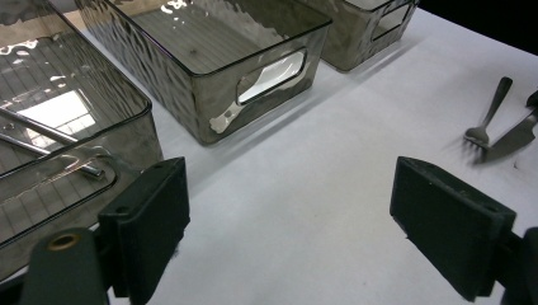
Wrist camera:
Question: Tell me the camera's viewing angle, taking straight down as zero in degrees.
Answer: 39°

